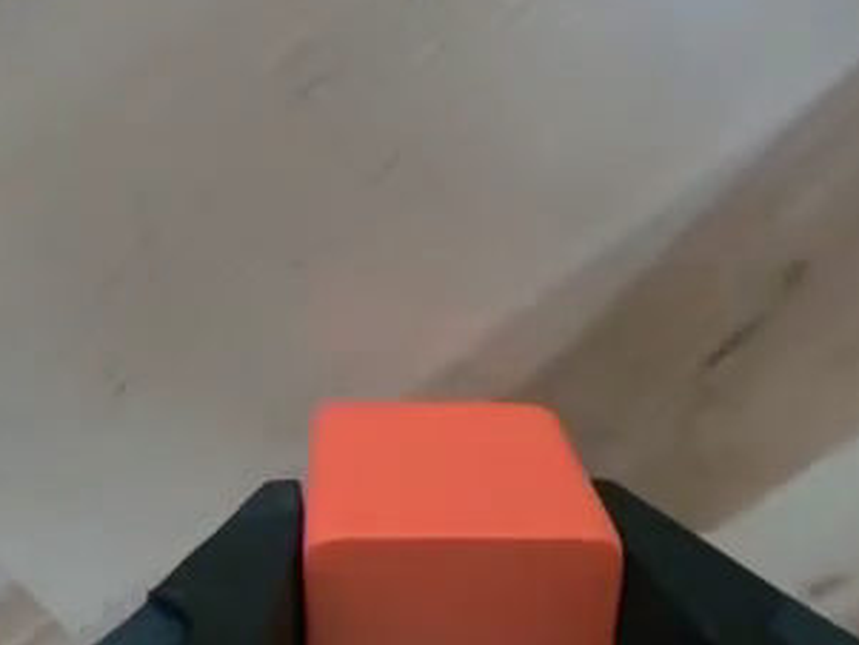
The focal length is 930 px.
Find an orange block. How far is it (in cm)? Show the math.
Location: (458, 532)
Opposite edges: (306, 592), (617, 592)
Span in pixels = 617 - 306 = 311 px
Actual span ~ 2.9 cm
Distance = focal length * actual span / span in pixels = 930 * 2.9 / 311 = 8.7 cm
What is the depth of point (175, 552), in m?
0.131
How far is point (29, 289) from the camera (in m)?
0.117
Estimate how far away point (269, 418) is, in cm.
12.4
